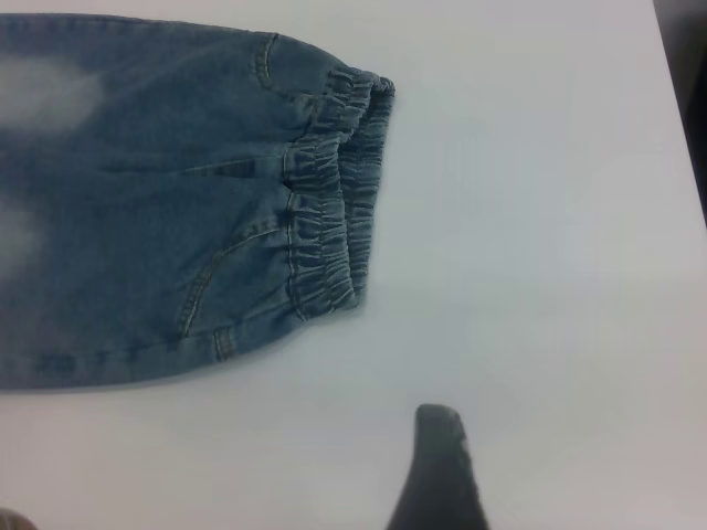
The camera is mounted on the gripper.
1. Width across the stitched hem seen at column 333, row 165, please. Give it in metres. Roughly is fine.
0.06 metres.
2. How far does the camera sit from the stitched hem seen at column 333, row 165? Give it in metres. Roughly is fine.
0.51 metres.
